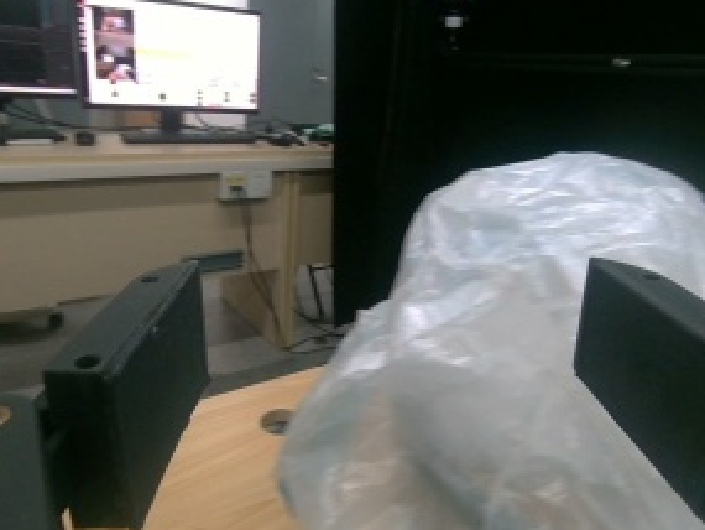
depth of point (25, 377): 1.6m
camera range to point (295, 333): 2.1m
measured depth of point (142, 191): 1.5m
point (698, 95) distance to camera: 1.1m
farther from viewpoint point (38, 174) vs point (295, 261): Point (295, 261)
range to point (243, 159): 1.6m
